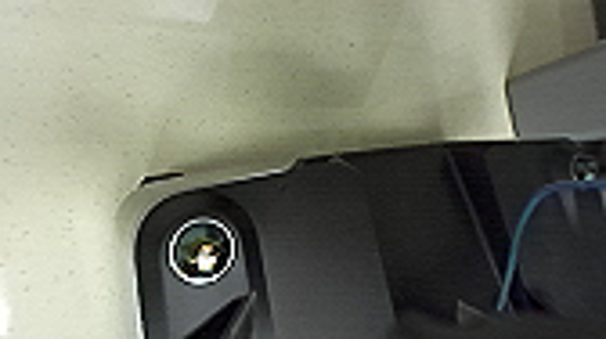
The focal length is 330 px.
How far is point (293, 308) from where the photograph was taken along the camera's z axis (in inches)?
11.63

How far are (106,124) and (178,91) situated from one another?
0.405 feet

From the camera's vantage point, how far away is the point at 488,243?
427mm

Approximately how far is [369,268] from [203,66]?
45.3 cm

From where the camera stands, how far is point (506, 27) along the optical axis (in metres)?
0.924

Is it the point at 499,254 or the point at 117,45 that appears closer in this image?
the point at 499,254

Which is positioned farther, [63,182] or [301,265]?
[63,182]

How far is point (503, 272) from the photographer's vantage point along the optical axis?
41.5cm

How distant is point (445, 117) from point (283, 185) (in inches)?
24.53

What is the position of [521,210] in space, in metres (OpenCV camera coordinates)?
(0.284, 0.054, 0.426)

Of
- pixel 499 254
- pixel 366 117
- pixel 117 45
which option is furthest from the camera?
pixel 366 117

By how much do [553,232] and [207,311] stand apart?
1.479ft

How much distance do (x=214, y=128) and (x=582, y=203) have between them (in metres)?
0.584

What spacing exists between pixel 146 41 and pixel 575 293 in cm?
73.9

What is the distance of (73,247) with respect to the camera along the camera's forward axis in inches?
18.80

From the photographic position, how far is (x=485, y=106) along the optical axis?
2.810 feet

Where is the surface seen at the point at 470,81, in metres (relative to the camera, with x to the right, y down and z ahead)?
(0.434, -0.229, 0.845)

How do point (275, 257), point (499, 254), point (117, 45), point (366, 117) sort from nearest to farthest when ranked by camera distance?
1. point (275, 257)
2. point (499, 254)
3. point (117, 45)
4. point (366, 117)

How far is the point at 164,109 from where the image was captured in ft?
1.799

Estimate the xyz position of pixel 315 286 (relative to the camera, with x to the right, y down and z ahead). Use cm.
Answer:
(1.2, 11.0, 30.7)

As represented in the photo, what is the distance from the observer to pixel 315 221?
1.049 feet

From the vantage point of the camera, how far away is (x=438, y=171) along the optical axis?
45.1 centimetres

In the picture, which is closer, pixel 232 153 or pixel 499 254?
pixel 499 254
